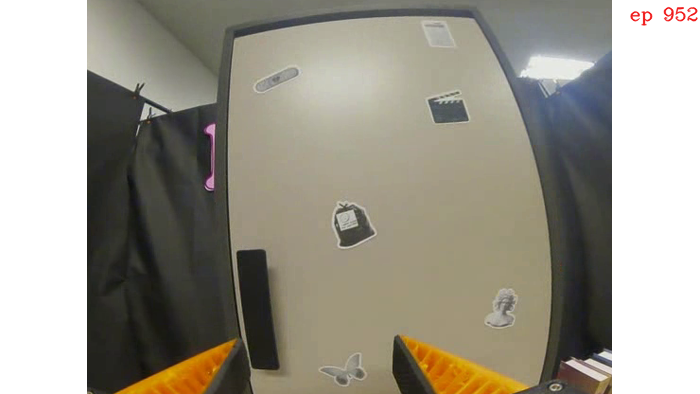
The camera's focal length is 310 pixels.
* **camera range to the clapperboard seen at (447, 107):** 0.326 meters
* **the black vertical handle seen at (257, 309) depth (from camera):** 0.278 meters
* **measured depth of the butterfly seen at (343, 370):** 0.272 meters
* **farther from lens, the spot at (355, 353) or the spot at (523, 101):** The spot at (523, 101)
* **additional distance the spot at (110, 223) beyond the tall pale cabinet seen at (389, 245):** 0.673 meters
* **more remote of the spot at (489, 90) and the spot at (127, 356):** The spot at (127, 356)
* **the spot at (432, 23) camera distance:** 0.357 meters
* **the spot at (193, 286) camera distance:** 1.007 meters
